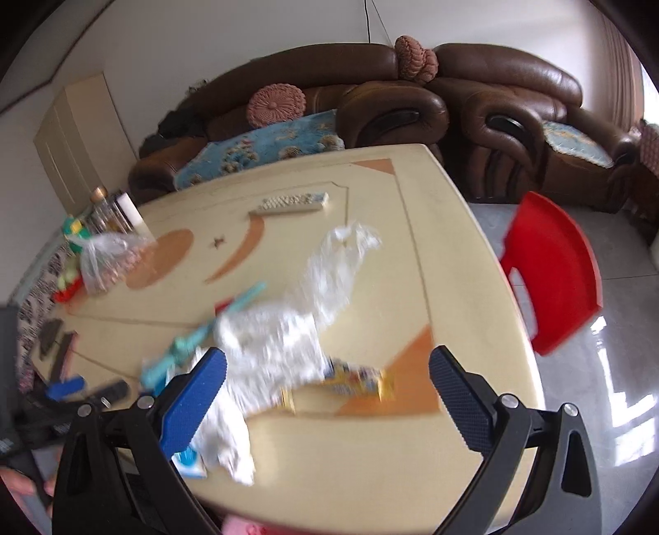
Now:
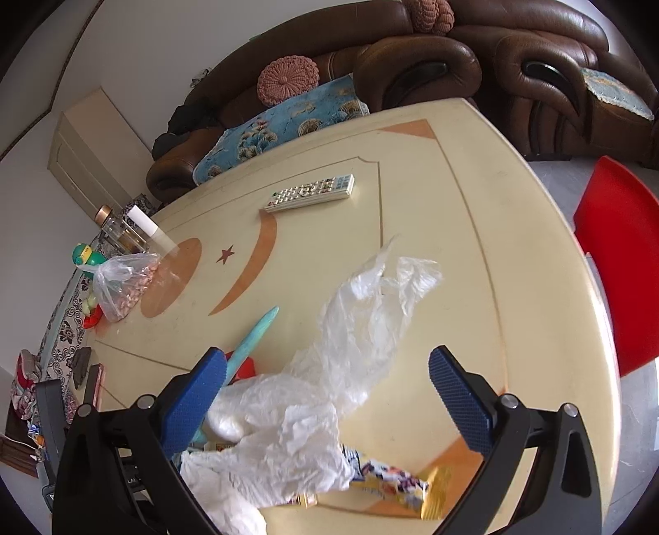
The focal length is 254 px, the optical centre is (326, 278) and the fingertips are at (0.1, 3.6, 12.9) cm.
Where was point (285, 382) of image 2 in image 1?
[279, 305]
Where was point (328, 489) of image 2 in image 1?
[309, 379]
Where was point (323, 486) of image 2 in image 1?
[305, 376]
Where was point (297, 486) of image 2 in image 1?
[283, 381]
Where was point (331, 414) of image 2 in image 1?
[312, 322]
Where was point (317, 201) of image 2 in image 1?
[299, 209]
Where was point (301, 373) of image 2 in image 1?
[289, 300]
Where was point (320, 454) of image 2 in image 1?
[304, 349]
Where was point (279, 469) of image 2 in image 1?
[269, 369]
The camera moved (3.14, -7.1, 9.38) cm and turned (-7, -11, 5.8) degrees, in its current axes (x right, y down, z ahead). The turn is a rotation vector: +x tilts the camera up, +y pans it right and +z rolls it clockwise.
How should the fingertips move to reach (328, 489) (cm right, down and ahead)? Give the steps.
Same point in image 1: (309, 379)
Lens distortion: too large to triangulate
Depth by eye ≈ 11.9 cm
Right of the camera ≈ 0.1 cm
Down from the camera ≈ 13.4 cm
From the fingertips = (right, down, depth) − fingertips = (0.1, 13.4, 11.9) − (0.1, 3.6, 12.9) = (0.0, 9.8, -1.0) cm
Is that point where the fingertips would close? no
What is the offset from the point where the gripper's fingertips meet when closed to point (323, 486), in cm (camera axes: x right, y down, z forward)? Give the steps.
Same point in image 1: (305, 376)
Lens distortion: too large to triangulate
Depth by eye ≈ 12.0 cm
Right of the camera ≈ -0.2 cm
Down from the camera ≈ 13.2 cm
From the fingertips = (right, down, depth) − fingertips = (-0.2, 13.2, 12.0) − (0.1, 3.6, 12.9) = (-0.3, 9.6, -0.9) cm
Is that point where the fingertips would close? no
